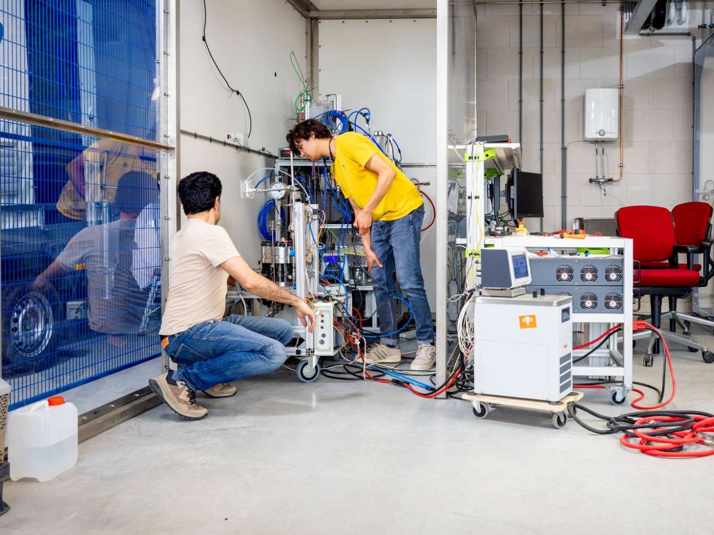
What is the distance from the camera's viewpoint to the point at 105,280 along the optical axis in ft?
9.89

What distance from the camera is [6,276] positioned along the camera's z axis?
245cm

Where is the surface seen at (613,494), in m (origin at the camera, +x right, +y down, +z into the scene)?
(0.77, 0.68, 2.04)

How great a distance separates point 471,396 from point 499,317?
357 millimetres

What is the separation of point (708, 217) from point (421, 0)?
2951mm

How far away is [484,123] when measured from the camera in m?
6.34

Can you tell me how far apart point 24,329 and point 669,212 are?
4.18 m

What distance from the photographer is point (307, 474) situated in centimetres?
225

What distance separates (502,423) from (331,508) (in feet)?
3.56

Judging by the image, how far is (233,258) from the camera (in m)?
2.83

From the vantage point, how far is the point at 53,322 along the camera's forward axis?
2693 millimetres

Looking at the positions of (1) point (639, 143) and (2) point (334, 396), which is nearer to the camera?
(2) point (334, 396)

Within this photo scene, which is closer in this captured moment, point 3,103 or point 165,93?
point 3,103

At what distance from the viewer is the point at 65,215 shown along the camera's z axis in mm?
2759

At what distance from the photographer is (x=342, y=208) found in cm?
517

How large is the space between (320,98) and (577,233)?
130 inches

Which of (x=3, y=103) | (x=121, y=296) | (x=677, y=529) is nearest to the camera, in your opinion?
(x=677, y=529)

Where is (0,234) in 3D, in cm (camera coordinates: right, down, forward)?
(-114, -11, 227)

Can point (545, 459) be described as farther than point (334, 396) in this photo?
No

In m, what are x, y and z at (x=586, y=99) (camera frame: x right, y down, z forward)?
(2.05, -1.50, 6.04)

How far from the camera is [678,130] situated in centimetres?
606

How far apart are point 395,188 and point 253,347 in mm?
1347

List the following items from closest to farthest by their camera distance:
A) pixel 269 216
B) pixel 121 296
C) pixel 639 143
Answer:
1. pixel 121 296
2. pixel 269 216
3. pixel 639 143
